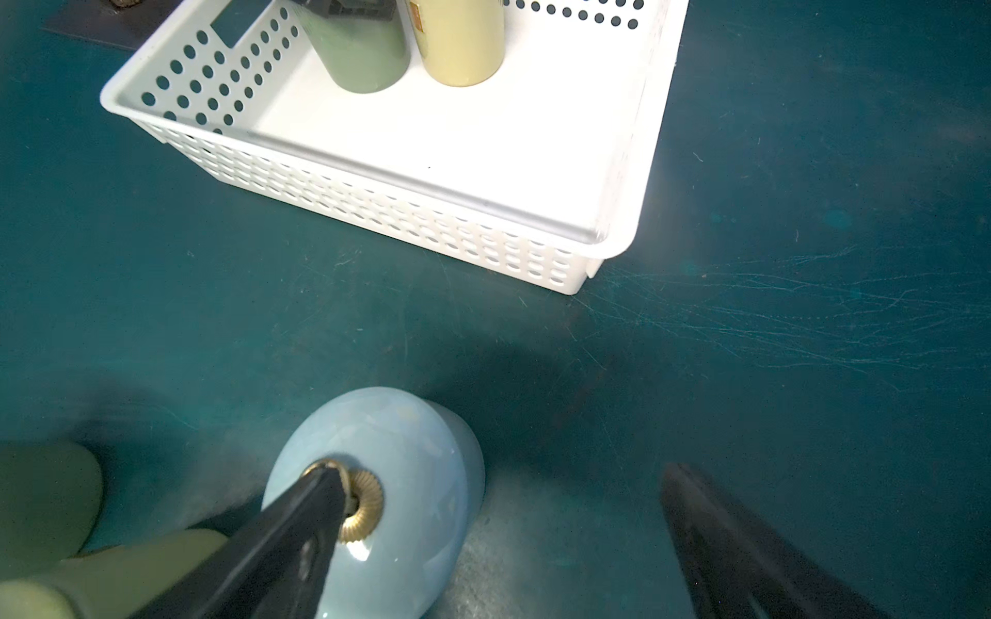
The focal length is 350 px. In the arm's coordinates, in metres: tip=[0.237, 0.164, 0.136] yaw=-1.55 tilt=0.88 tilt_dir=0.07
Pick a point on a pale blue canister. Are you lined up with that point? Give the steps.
Pale blue canister: pixel (387, 482)
Where the gripper would land, going straight down: (506, 475)
Error right in the image ≈ -0.043 m
Error up in the image ≈ 0.000 m
Image right, in the arm's axes = (cos(yaw), sin(yaw)) = (cos(-1.55), sin(-1.55)) = (0.021, -1.000)
Image up, in the arm's axes = (-sin(yaw), cos(yaw)) = (1.000, 0.021)
Move = error right · image right + error up · image up = -0.043 · (0.021, -1.000) + 0.000 · (1.000, 0.021) = (-0.001, 0.043) m
Target = tip + move = (0.237, 0.164) + (-0.001, 0.043) = (0.236, 0.207) m
Distance to move = √((-0.001)² + 0.043²) = 0.043 m
Lined up (within 0.02 m)? 0.043 ≥ 0.02, so no
